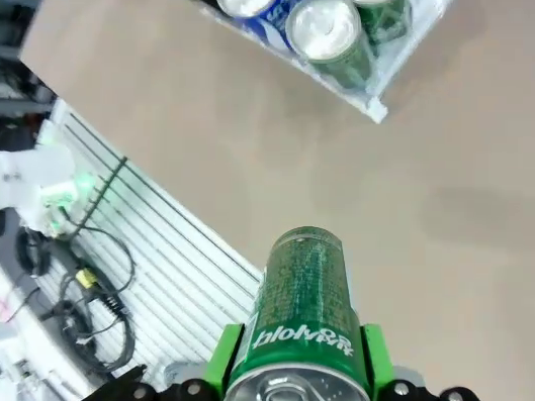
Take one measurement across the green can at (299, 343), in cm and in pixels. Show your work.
Real size: about 4.1 cm
Opposite edges: (241, 345), (361, 341)
Size in the image = sqrt((361 - 241)^2 + (345 - 341)^2) = 120 px
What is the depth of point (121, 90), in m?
0.45
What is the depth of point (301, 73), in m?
0.37
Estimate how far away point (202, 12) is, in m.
0.39
